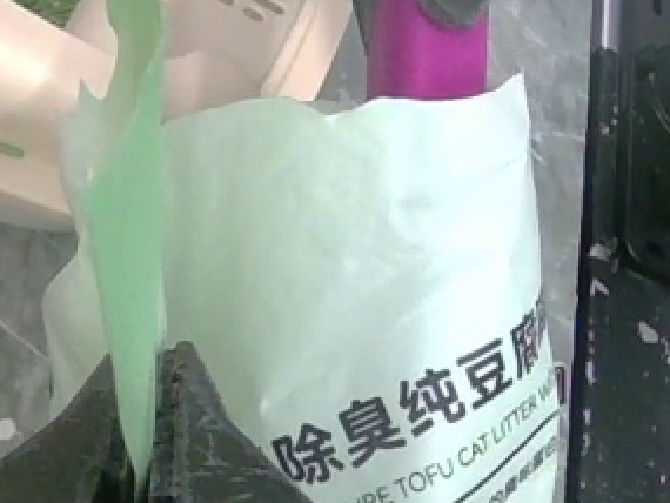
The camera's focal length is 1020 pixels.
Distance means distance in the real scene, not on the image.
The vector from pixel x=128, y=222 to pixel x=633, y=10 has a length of 47.1cm.
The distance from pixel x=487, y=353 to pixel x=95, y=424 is 11.3cm.
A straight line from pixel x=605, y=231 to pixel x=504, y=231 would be 29.3cm long.
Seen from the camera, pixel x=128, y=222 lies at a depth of 11.9cm.
